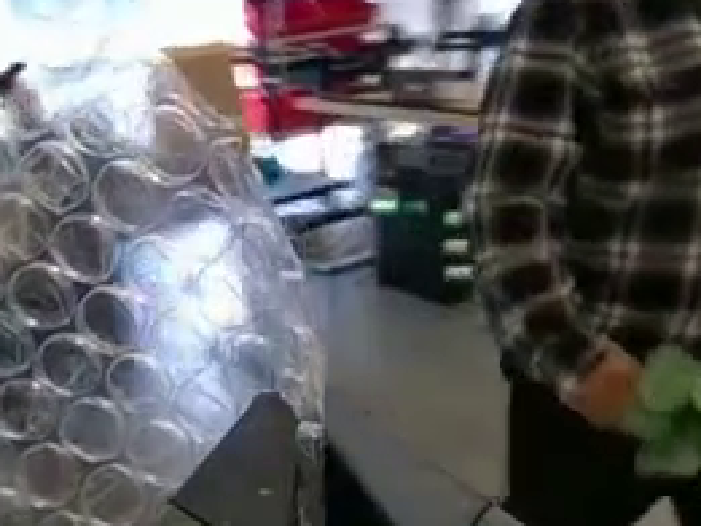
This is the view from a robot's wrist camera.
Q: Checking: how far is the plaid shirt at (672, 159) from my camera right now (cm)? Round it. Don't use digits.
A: Ninety-six centimetres
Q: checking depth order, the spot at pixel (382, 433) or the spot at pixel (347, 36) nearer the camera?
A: The spot at pixel (382, 433)
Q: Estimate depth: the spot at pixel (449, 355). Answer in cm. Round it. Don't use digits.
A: Two hundred ninety-five centimetres
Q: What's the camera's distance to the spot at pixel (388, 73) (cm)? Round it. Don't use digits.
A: Three hundred eighty-two centimetres
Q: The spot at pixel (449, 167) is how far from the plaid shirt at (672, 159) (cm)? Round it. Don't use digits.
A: Two hundred thirty-seven centimetres
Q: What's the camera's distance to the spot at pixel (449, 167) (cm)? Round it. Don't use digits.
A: Three hundred thirty-two centimetres
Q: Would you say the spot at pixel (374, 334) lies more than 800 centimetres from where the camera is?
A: No
